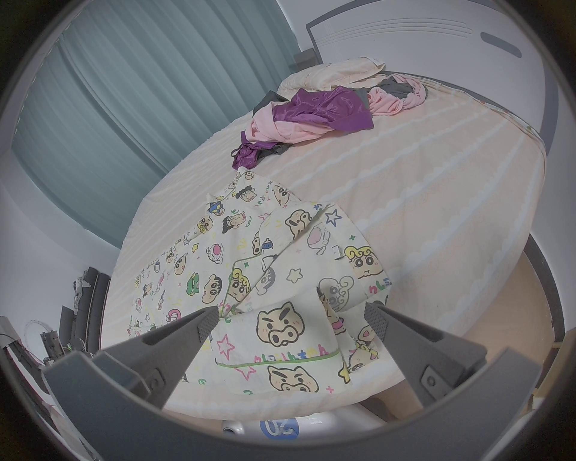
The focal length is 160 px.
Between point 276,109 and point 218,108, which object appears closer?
point 276,109

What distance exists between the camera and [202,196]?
0.444m

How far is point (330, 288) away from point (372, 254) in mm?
61

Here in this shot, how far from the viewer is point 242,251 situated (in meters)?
0.256

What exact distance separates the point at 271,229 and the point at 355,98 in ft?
1.231

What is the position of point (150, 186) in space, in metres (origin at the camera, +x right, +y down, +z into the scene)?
(-1.452, -0.466, 1.282)

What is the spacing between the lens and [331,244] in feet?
0.648

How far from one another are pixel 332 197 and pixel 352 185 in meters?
0.040

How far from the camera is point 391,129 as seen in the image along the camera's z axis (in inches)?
10.75

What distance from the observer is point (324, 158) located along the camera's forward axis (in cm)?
30.4

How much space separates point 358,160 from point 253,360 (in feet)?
1.130

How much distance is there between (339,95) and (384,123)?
0.130 metres

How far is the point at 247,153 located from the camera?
1.255ft

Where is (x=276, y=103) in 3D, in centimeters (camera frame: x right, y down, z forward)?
(-3.3, -37.1, 37.6)

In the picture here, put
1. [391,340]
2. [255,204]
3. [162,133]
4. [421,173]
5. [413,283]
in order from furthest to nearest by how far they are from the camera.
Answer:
1. [162,133]
2. [255,204]
3. [421,173]
4. [413,283]
5. [391,340]

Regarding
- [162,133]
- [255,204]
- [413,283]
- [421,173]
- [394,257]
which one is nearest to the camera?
[413,283]

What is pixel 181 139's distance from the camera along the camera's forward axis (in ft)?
3.743

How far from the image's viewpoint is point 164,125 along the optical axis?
3.232 feet

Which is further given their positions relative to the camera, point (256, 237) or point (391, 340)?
point (256, 237)

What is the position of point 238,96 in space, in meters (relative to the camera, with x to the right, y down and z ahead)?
(-0.431, -1.191, 1.081)

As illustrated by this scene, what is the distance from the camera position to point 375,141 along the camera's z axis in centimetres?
27.2

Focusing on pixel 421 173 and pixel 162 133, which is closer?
pixel 421 173

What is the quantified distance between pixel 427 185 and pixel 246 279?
309 mm
